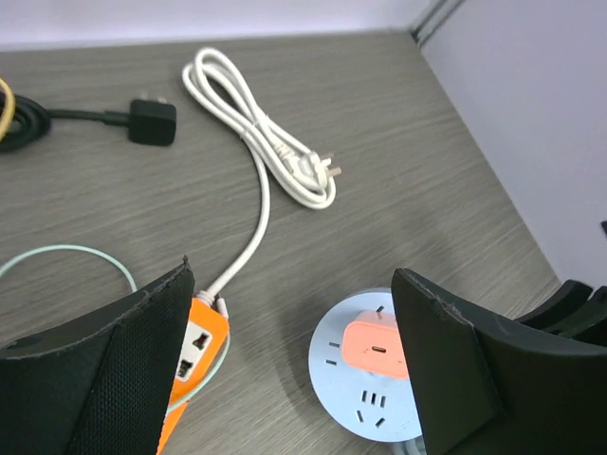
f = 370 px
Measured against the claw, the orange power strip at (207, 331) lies left.
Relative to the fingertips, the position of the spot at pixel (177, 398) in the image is lower.
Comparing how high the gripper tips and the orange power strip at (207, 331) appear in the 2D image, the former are higher.
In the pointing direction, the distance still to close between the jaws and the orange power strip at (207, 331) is 1.0 inches.
